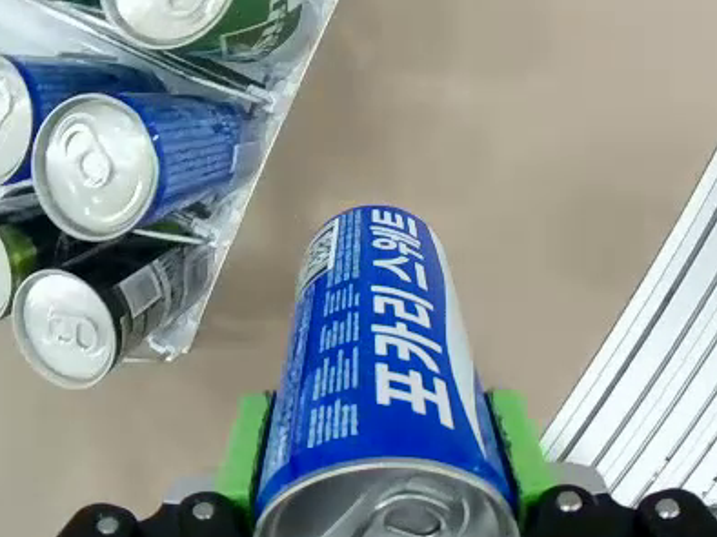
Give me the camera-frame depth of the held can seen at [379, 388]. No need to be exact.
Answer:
118 mm
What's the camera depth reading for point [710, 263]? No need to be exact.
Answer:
470 mm
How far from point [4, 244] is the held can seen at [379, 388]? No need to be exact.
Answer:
205 mm
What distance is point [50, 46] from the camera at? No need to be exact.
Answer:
347 mm
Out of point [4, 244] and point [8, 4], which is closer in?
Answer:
Point [4, 244]
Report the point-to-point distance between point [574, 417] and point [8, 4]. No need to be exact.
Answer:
519 mm
